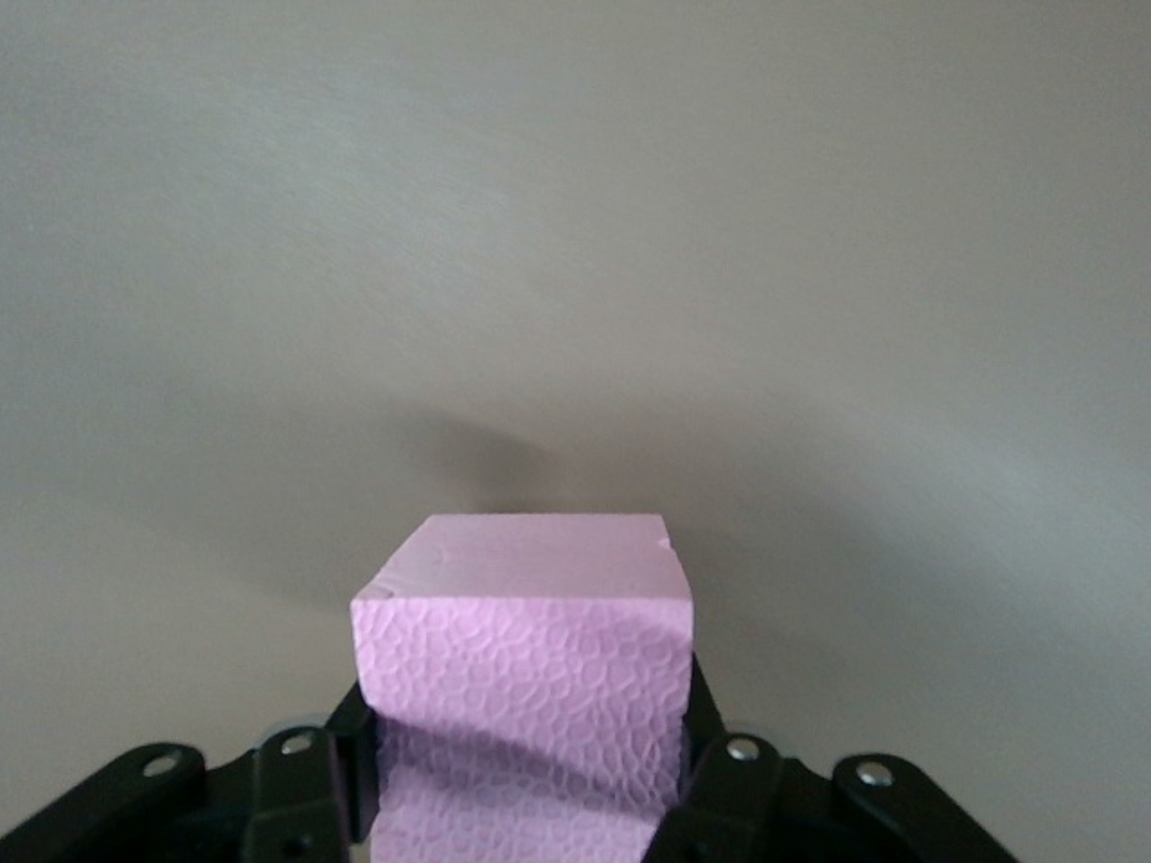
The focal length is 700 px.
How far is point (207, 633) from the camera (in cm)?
23.6
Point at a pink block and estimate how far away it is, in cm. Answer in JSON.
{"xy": [526, 639], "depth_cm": 12.0}
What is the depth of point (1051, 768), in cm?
24.4
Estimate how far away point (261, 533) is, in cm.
23.1
